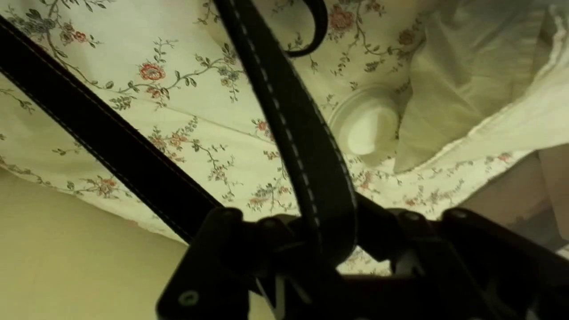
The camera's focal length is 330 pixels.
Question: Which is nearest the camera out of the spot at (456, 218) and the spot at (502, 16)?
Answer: That's the spot at (456, 218).

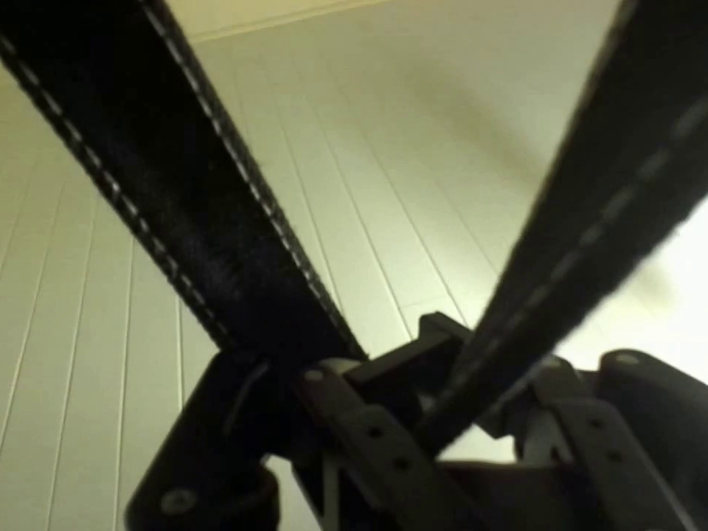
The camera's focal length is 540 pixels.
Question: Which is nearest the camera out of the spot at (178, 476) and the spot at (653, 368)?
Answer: That's the spot at (178, 476).

